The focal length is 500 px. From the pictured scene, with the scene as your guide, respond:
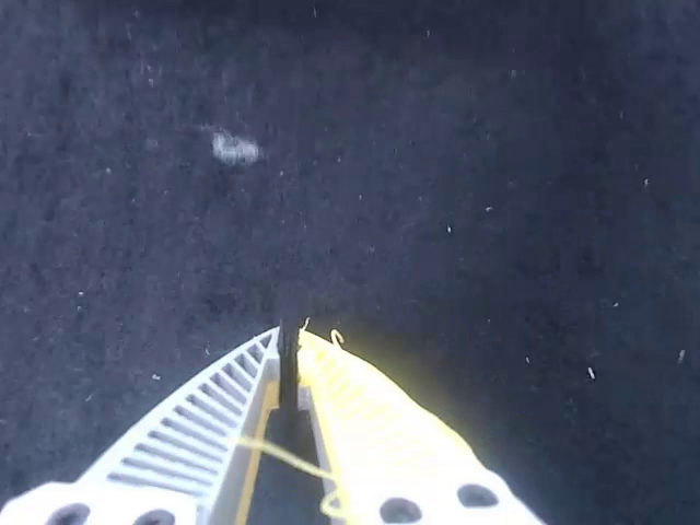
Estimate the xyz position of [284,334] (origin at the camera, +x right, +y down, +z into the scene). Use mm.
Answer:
(-15, 22, 140)

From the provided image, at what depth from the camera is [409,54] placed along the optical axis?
0.511ft

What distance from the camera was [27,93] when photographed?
150 mm

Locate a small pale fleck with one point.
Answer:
(234, 148)

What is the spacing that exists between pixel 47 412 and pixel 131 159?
0.248 feet

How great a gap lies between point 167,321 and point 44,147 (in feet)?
0.21

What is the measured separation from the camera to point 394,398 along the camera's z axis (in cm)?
10.0

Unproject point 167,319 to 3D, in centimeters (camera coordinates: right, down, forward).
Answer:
(-4.8, 1.8, 14.1)

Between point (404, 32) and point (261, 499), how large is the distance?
0.14 meters

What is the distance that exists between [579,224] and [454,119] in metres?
0.05

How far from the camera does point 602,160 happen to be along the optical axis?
0.504ft

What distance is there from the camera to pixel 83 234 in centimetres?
14.5

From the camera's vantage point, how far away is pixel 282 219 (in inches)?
5.83

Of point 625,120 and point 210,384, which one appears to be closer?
point 210,384

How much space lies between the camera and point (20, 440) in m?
0.14

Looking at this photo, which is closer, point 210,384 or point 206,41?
point 210,384

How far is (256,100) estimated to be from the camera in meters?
0.15
